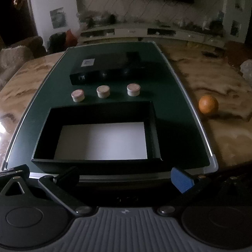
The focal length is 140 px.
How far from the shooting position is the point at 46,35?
5.805ft

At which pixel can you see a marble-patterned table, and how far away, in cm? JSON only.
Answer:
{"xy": [232, 126], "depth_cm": 38.0}

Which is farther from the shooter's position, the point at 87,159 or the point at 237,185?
the point at 87,159

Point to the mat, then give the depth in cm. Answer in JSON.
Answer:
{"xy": [174, 108], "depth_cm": 41.0}

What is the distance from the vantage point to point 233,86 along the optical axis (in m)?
0.53

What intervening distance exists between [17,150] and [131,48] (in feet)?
2.36

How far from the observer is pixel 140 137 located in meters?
0.34

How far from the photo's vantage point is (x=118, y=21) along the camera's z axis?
5.891 ft

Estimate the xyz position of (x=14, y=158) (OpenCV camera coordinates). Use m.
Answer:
(-0.312, 0.085, 0.311)

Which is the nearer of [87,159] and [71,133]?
[87,159]

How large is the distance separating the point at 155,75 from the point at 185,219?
54.4cm

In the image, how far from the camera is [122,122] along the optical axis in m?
0.37

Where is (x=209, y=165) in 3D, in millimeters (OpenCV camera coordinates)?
(195, 91, 288)

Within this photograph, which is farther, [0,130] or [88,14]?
[88,14]

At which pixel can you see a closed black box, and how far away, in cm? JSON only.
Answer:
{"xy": [105, 67], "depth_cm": 48.5}

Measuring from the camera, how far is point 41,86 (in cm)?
52.4

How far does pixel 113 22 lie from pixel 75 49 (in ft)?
4.82

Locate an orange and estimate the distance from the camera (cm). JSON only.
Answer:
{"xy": [208, 104], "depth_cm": 36.9}

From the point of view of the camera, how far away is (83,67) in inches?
19.53

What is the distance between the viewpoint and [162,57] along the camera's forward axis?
0.65 meters

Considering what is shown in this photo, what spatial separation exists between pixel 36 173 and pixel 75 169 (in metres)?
0.25
